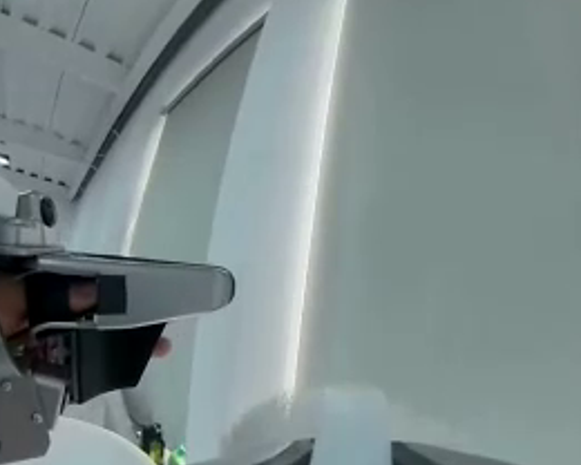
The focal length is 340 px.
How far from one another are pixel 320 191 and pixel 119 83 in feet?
7.580

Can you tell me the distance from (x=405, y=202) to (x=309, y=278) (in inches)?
11.70

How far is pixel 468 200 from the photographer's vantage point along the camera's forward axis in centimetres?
55.2

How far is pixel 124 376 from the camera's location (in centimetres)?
20.9

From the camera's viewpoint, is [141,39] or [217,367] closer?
[217,367]

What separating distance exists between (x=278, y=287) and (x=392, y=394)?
0.358m

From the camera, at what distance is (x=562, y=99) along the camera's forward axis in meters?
0.457

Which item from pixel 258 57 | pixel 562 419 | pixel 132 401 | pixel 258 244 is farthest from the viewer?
pixel 132 401

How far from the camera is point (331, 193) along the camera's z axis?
84.0 cm

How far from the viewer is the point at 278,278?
798 millimetres

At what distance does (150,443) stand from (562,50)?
1.759 meters

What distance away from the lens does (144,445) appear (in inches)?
48.15

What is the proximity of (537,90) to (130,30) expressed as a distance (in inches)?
96.48

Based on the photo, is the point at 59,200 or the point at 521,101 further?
the point at 59,200

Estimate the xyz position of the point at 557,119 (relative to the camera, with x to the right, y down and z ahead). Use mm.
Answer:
(438, -205, 456)

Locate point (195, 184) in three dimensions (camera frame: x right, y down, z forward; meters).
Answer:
(-0.428, -0.217, 1.547)

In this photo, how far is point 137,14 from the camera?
1960 mm

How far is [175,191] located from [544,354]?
169.6cm

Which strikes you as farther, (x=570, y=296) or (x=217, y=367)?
(x=217, y=367)

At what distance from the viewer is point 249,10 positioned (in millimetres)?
1539

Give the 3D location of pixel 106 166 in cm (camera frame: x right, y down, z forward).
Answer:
(-188.3, -68.6, 337.6)

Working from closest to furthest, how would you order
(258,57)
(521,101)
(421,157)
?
(521,101) → (421,157) → (258,57)

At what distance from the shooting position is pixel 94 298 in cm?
16.0
